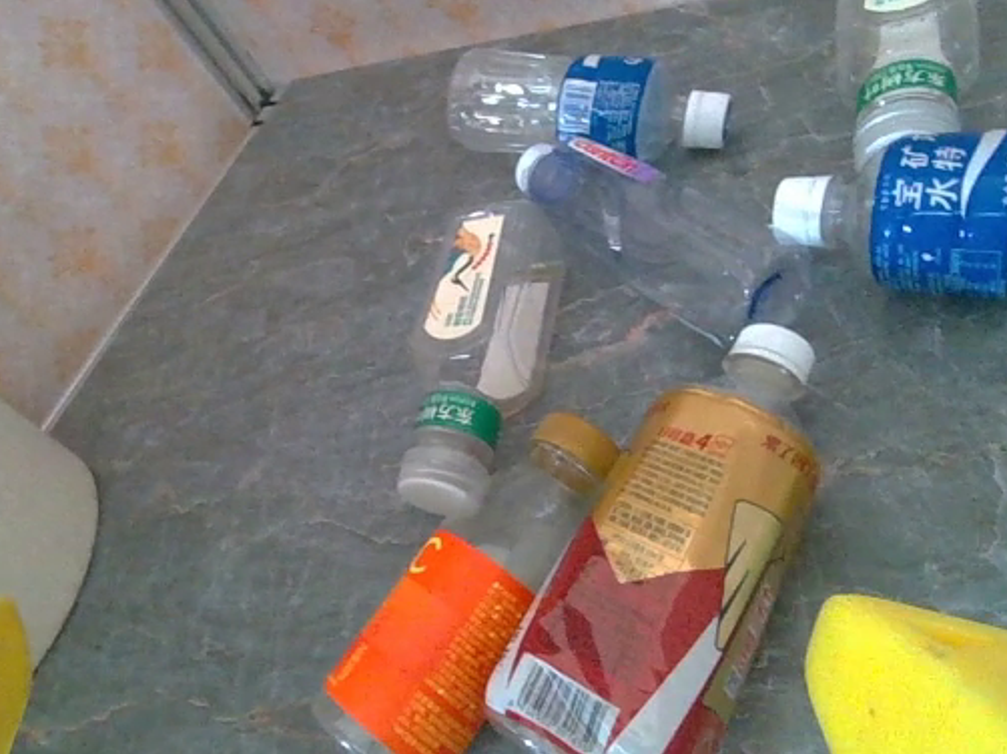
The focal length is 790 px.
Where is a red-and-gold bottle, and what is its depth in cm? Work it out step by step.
Pixel: (668, 616)
Opposite edges: (584, 521), (775, 595)
Span in the image = √((775 - 584)² + (595 - 521)²) = 205 px
Real span ≈ 6.7 cm
Distance from the camera = focal length · real span / span in the image = 790 · 6.7 / 205 = 25.8 cm
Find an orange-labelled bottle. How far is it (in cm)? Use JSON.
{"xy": [438, 656], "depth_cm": 28.4}
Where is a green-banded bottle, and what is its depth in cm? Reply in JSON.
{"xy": [478, 335], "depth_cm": 36.8}
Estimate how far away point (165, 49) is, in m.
0.776
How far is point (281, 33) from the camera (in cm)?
76.9
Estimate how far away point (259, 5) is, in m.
0.747
